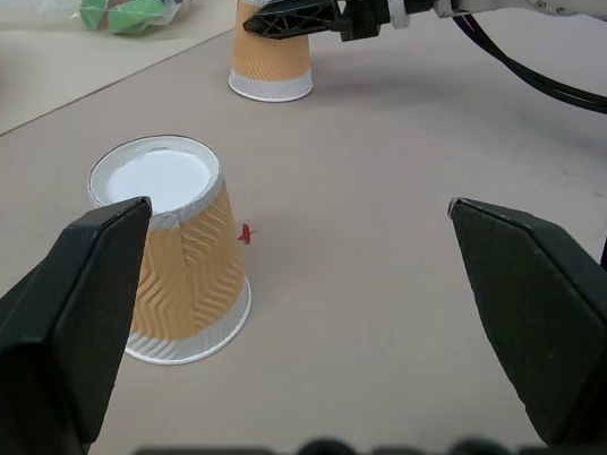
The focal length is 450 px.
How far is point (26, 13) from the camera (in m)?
0.485
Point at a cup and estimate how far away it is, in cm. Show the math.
Location: (193, 291)
Edge pixels: (145, 138), (197, 359)
Size in the image = √((197 - 145)² + (359 - 138)²) = 227 px
Physical size ≈ 10.0 cm
Depth = focal length · physical size / size in the image = 450 · 10.0 / 227 = 19.8 cm
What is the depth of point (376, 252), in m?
0.248
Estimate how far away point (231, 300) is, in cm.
20.2
